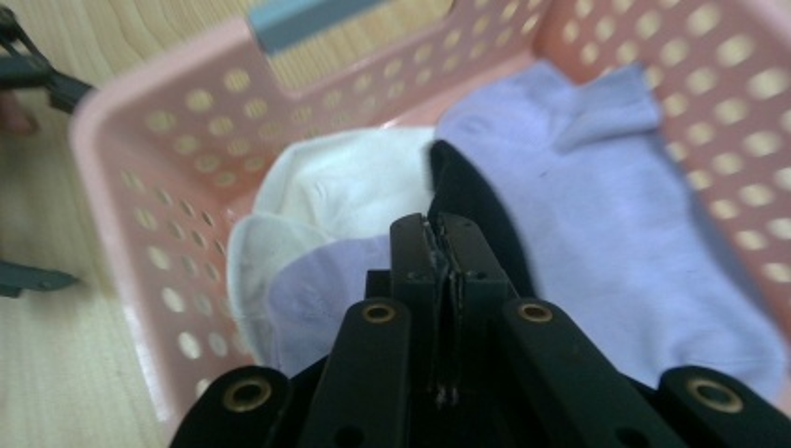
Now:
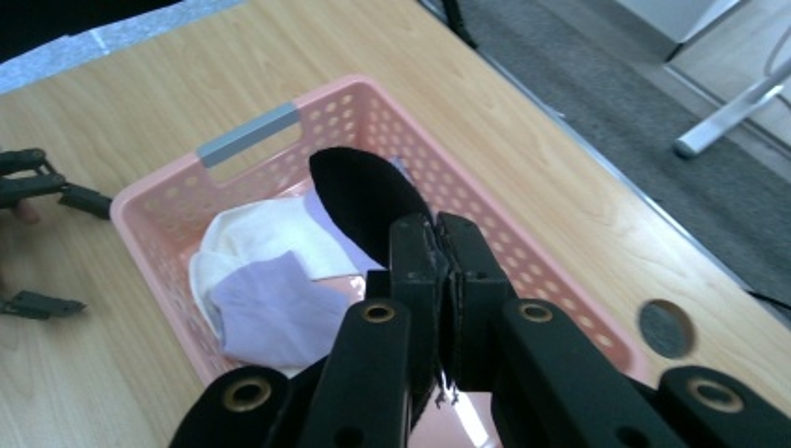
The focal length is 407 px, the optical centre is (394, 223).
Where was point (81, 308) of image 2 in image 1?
[74, 282]
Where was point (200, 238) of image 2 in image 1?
[257, 186]
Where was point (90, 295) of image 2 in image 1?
[95, 258]
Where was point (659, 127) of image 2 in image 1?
out of view
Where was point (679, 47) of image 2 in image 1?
out of view
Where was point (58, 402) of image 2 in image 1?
[38, 423]
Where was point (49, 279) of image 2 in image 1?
[43, 223]
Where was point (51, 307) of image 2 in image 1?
[21, 279]
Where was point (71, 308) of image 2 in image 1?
[55, 283]
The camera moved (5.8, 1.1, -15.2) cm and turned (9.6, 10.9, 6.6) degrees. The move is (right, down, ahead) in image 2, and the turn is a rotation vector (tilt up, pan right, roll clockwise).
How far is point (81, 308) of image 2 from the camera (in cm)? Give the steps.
Match in image 1: (74, 282)
Lens distortion: small
Corrected for the turn = (74, 282) rotated by (-9.6, -10.9, -6.6) degrees = (-83, 426)
Disparity in x = -83 - 81 = -164 px
Pixels from centre = -83 - 394 = -477 px
Depth = (focal length * move right - pixels from centre * move ahead) / disparity = (407 * 5.8 - (-477) * (-15.2)) / (-164) = (2360.6 - 7250.4) / (-164) = -4889.8 / (-164) = 29.8 cm
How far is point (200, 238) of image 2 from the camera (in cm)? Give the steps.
Match in image 1: (257, 186)
Lens distortion: small
Corrected for the turn = (257, 186) rotated by (-9.6, -10.9, -6.6) degrees = (164, 276)
Disparity in y = 276 - 238 = 38 px
Pixels from centre = 276 - 223 = 53 px
Depth = (focal length * move down - pixels from centre * move ahead) / disparity = (407 * 1.1 - 53 * (-15.2)) / 38 = (447.7 - (-805.6)) / 38 = 1253.3 / 38 = 33.0 cm
